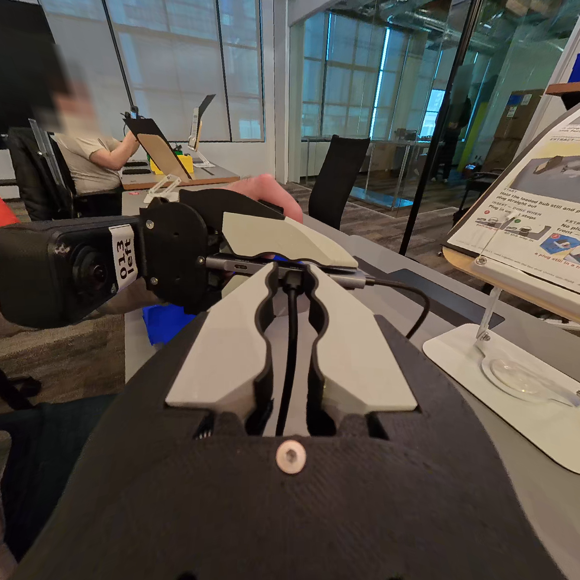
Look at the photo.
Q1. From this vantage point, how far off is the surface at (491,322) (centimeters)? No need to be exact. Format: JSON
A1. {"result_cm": 50}

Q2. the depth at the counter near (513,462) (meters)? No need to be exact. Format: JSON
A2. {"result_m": 0.29}

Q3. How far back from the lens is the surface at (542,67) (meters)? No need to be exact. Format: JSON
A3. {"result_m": 2.78}

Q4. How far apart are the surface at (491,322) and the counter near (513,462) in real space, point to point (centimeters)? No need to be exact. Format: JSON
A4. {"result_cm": 30}

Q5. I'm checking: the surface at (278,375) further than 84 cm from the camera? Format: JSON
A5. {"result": false}

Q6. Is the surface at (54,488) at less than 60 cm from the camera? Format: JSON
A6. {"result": true}

